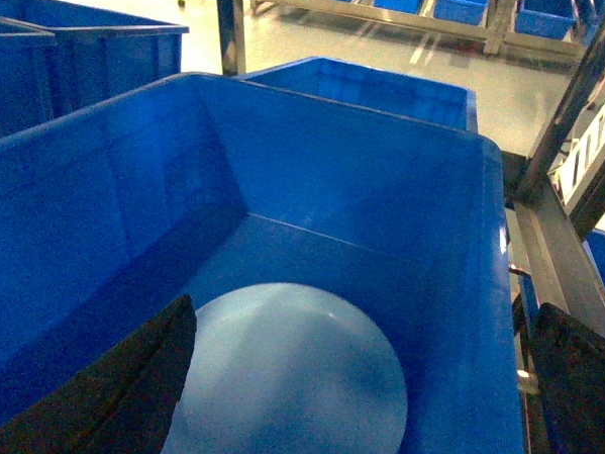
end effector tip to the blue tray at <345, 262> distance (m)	0.359
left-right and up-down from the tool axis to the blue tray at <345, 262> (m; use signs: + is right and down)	[0.009, 0.201]
